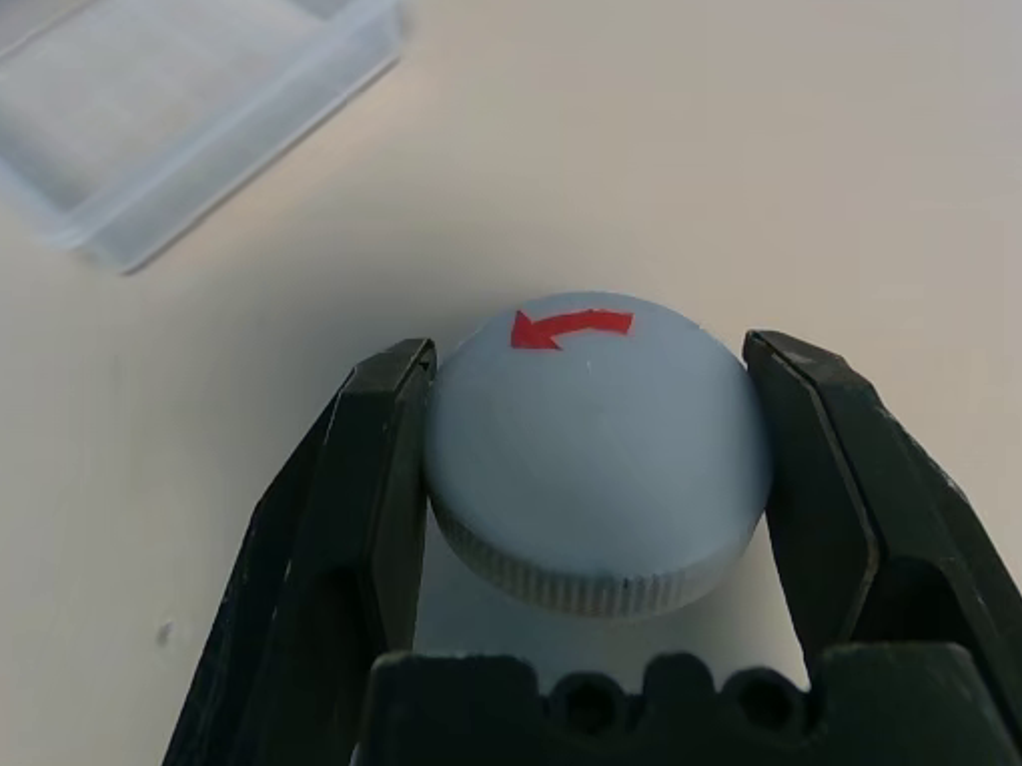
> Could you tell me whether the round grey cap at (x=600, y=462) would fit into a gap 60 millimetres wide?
yes
